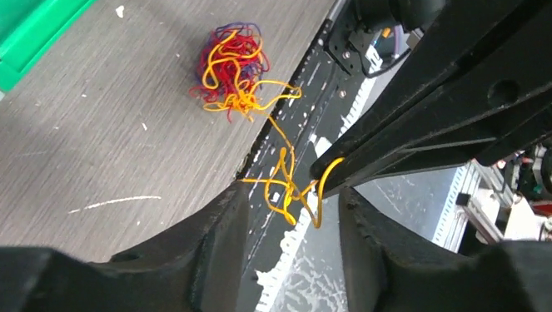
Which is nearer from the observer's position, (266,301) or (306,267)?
(266,301)

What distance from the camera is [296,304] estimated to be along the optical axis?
496 mm

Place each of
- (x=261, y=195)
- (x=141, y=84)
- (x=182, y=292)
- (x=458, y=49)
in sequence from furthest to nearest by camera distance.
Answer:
(x=261, y=195) → (x=141, y=84) → (x=458, y=49) → (x=182, y=292)

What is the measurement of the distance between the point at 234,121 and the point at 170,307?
1.182 feet

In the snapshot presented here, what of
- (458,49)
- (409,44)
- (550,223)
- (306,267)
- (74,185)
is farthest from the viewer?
(550,223)

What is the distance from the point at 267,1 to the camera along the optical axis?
0.422 metres

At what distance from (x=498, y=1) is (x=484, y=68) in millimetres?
20

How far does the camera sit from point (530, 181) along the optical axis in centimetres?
340.7

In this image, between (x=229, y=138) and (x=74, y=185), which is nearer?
(x=74, y=185)

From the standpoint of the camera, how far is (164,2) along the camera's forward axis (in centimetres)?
35.1

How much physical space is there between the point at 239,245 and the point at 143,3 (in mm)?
301

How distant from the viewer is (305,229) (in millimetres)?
493

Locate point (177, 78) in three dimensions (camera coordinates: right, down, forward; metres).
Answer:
(-0.099, -0.079, 0.368)

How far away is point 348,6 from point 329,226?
315mm

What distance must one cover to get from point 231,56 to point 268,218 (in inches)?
7.95

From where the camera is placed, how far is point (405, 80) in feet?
0.417

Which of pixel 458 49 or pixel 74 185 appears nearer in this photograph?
pixel 458 49

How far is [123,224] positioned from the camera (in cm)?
35.1

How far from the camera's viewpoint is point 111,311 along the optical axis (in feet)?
0.153

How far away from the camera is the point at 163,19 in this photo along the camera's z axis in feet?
1.154

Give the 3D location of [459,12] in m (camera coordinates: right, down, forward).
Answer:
(0.059, -0.046, 0.111)

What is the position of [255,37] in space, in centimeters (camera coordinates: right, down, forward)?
(-2.4, -13.8, 41.7)

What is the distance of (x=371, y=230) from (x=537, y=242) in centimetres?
5.6
